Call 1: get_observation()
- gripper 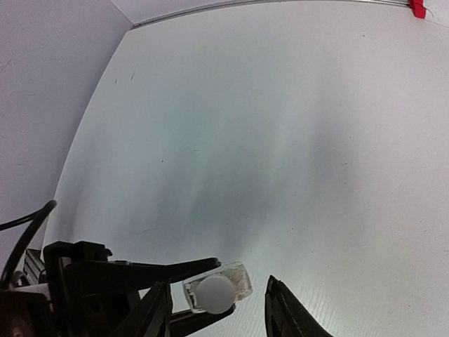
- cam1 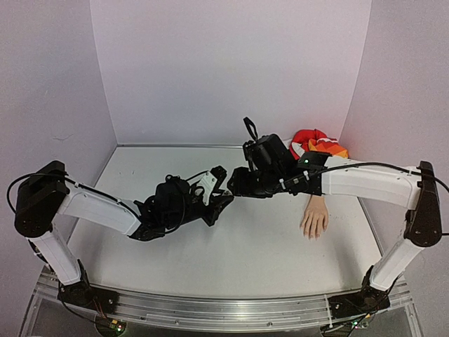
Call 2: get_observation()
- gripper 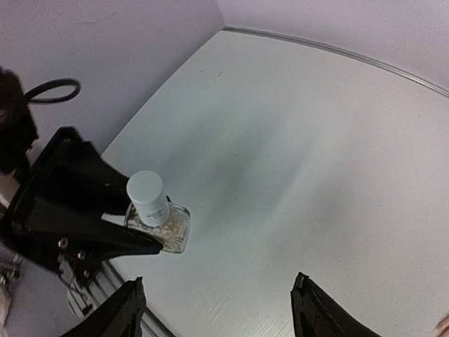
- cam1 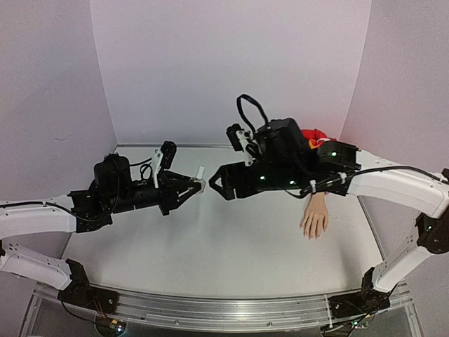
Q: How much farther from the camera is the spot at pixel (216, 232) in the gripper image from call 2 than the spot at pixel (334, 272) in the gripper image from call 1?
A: 16.1 centimetres
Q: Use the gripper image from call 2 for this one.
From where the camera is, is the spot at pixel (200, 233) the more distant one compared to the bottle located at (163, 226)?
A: yes
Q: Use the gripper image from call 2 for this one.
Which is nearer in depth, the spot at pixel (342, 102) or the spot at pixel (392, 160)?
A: the spot at pixel (392, 160)
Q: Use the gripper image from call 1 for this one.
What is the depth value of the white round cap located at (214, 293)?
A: 10.9 centimetres
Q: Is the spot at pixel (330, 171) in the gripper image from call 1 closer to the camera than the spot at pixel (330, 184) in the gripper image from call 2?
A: yes
